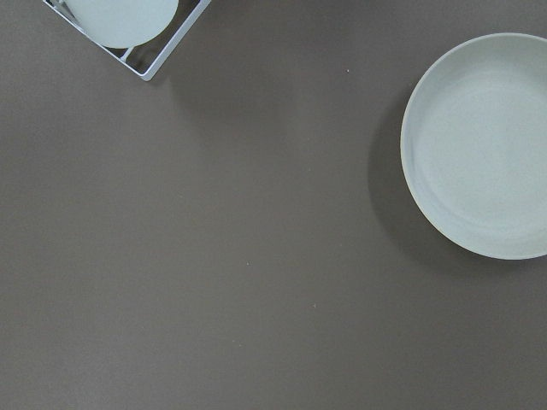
### Is the separation between pixel (119, 105) and the camera under 7.4 inches?
No.

### Give me the direct distance from pixel (323, 164) to pixel (119, 105).
7.8 inches.

### Could you estimate how far pixel (323, 164) is from the camera?
14.7 inches.

